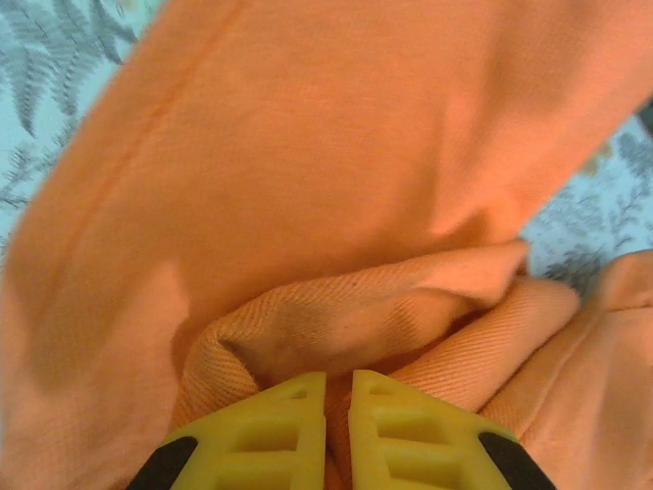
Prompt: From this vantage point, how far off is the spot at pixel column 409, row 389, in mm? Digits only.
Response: 80

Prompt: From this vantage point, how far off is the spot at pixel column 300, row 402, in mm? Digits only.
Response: 75

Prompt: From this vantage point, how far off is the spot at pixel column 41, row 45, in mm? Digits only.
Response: 226

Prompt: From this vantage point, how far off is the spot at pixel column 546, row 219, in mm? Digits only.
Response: 340

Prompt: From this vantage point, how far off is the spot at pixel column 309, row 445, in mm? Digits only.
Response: 62

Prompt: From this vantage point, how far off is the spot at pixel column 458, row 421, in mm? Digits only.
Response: 67

